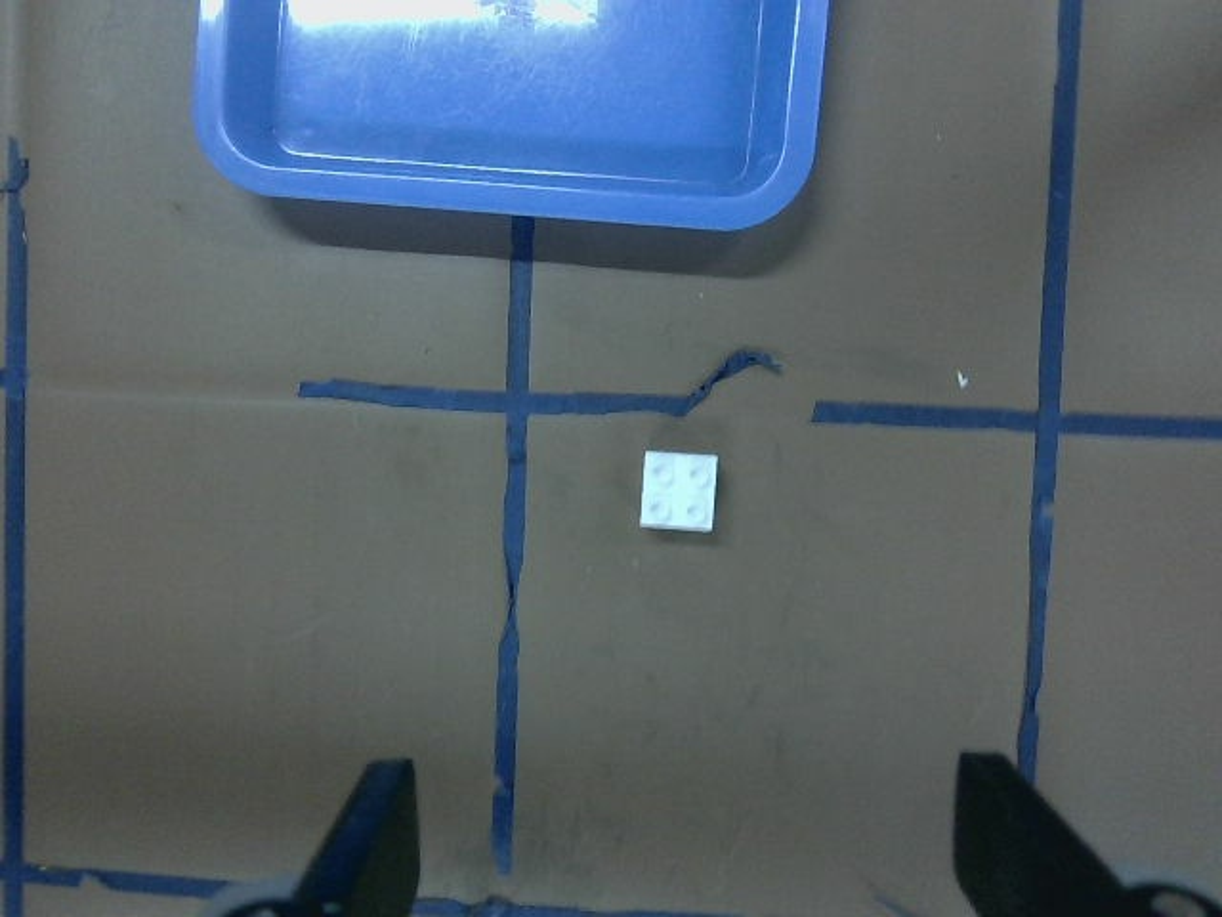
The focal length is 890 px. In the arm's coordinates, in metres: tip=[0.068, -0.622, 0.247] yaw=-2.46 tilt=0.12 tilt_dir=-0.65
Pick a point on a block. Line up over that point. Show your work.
Block: at (680, 478)
Where the gripper would land: (659, 586)
Error right in the image ≈ 0.010 m
Error up in the image ≈ 0.050 m
Image right, in the arm's axes = (cos(yaw), sin(yaw)) = (cos(-2.46), sin(-2.46)) = (-0.777, -0.630)
Image up, in the arm's axes = (-sin(yaw), cos(yaw)) = (0.630, -0.777)
Move = error right · image right + error up · image up = 0.010 · (-0.777, -0.630) + 0.050 · (0.630, -0.777) = (0.024, -0.045) m
Goal = tip + move = (0.068, -0.622) + (0.024, -0.045) = (0.092, -0.667) m
Distance to move = √(0.024² + (-0.045)²) = 0.051 m
Lined up before the move (within 0.02 m)? 0.051 ≥ 0.02, so no
